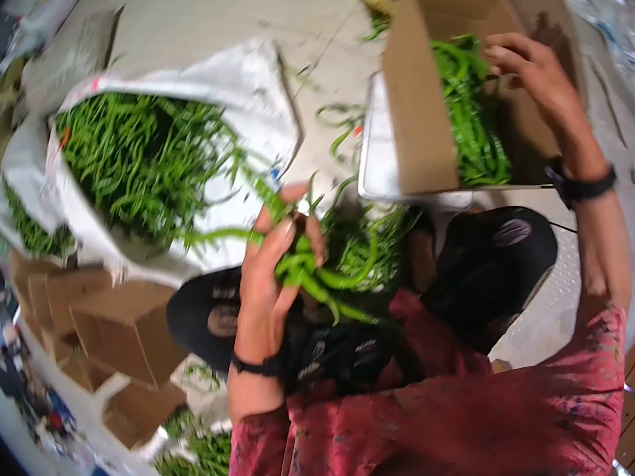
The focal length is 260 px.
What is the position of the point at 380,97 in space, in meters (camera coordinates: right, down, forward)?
(0.151, -0.342, 0.553)

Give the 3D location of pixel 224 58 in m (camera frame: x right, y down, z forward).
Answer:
(-0.263, -0.479, 0.545)

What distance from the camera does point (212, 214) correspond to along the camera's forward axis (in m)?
0.715

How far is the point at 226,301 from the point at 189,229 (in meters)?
0.495

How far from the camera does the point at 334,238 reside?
0.690 m

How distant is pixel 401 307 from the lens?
0.448 m

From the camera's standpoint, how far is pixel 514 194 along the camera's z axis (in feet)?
1.947

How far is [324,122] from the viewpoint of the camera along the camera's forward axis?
2.194ft

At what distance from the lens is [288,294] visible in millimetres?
283

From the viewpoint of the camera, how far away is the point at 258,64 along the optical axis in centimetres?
57.3

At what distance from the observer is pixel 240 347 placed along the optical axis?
290mm

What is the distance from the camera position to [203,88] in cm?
50.1

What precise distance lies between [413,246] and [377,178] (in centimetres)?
21.1

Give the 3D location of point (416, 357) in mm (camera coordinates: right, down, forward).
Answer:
(140, 177, 330)

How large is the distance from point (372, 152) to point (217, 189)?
1.461ft

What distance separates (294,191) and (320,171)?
0.440m

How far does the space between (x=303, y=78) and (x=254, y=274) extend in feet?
2.088

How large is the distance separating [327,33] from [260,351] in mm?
841
